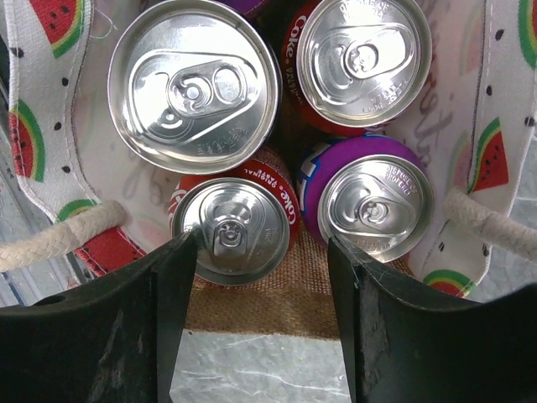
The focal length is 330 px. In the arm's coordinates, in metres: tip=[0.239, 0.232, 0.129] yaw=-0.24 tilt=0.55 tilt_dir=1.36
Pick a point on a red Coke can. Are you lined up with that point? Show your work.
Red Coke can: at (236, 228)
Spot straight below the gripper: (267, 236)
Offset right in the picture ~ -0.014 m
Offset up in the picture ~ 0.005 m
Picture right, in the arm's axes = (cos(yaw), sin(yaw)) = (cos(-0.24), sin(-0.24)) = (0.971, -0.238)
Picture up, in the arm's axes = (-sin(yaw), cos(yaw)) = (0.238, 0.971)
Move = offset right * picture right + offset up * picture up = -0.014 * (0.971, -0.238) + 0.005 * (0.238, 0.971) = (-0.012, 0.008) m
New position = tip + move = (0.239, 0.232) + (-0.012, 0.008) = (0.227, 0.240) m
Length of the move = sqrt((-0.012)**2 + 0.008**2) = 0.014 m
Lined up (within 0.02 m)? 0.014 < 0.02, so yes
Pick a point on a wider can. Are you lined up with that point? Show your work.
Wider can: at (195, 84)
Spot straight below the gripper: (267, 236)
Offset right in the picture ~ -0.022 m
Offset up in the picture ~ 0.065 m
Picture right, in the arm's axes = (cos(yaw), sin(yaw)) = (cos(-0.24), sin(-0.24)) = (0.971, -0.238)
Picture up, in the arm's axes = (-sin(yaw), cos(yaw)) = (0.238, 0.971)
Move = offset right * picture right + offset up * picture up = -0.022 * (0.971, -0.238) + 0.065 * (0.238, 0.971) = (-0.006, 0.068) m
New position = tip + move = (0.239, 0.232) + (-0.006, 0.068) = (0.233, 0.300) m
Length of the move = sqrt((-0.006)**2 + 0.068**2) = 0.068 m
Lined up (within 0.02 m)? 0.068 >= 0.02, so no
